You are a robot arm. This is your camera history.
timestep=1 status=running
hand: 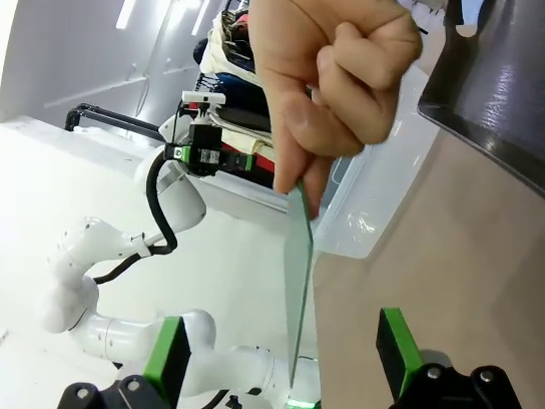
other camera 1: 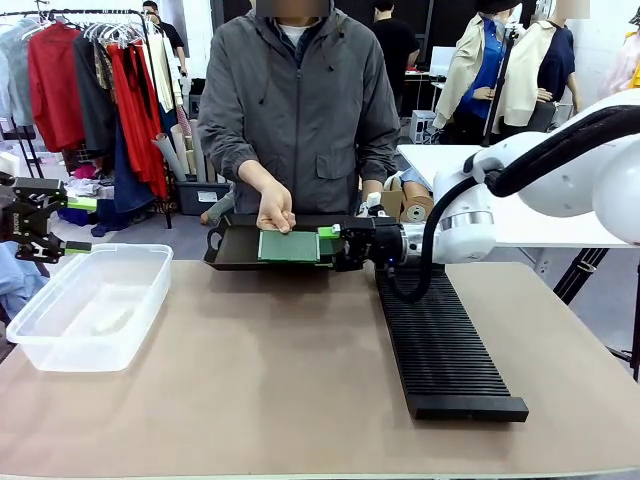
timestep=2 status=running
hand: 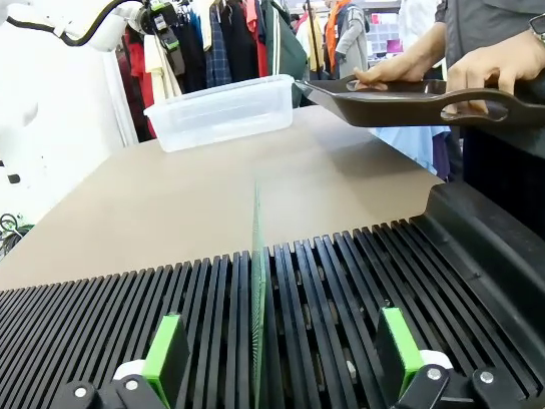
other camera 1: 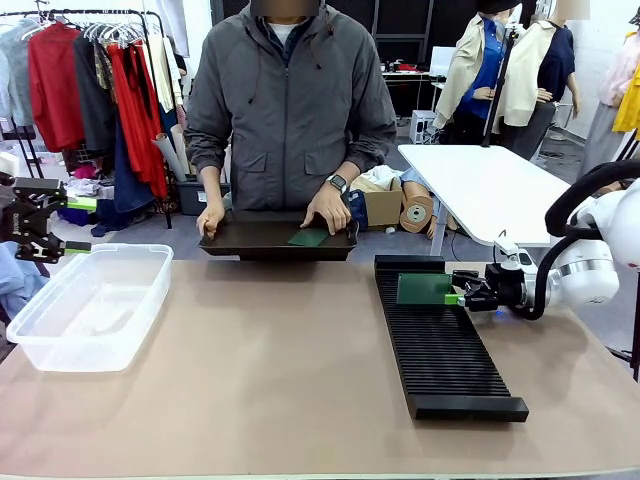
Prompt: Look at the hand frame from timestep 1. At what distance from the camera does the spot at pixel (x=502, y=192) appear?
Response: Roughly 30.2 centimetres.

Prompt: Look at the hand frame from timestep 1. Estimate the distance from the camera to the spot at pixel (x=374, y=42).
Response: Roughly 16.4 centimetres.

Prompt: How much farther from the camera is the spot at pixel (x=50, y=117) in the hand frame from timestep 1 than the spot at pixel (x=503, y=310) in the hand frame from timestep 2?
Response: 209.6 centimetres.

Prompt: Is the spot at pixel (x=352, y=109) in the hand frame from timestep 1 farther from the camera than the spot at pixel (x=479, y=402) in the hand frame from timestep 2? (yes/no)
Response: Yes.

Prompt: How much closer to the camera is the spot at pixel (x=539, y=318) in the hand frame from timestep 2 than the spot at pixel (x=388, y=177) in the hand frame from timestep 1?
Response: 33.9 centimetres.

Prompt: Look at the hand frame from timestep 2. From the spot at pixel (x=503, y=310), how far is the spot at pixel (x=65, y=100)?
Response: Roughly 212.2 centimetres.

